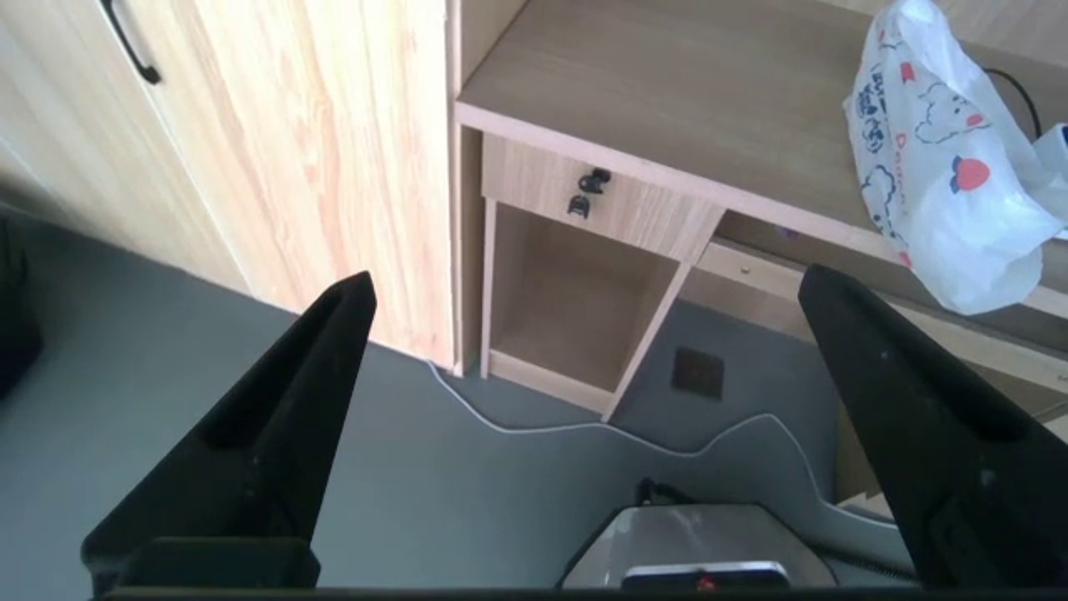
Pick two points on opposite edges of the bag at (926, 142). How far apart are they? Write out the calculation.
Real size ≈ 27.3 cm
Edge pixels: (863, 56), (1032, 288)
Apparent size = sqrt((1032 - 863)^2 + (288 - 56)^2) = 287 px
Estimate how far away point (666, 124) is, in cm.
57.9
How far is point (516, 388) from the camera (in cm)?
112.0
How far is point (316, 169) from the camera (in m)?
0.714
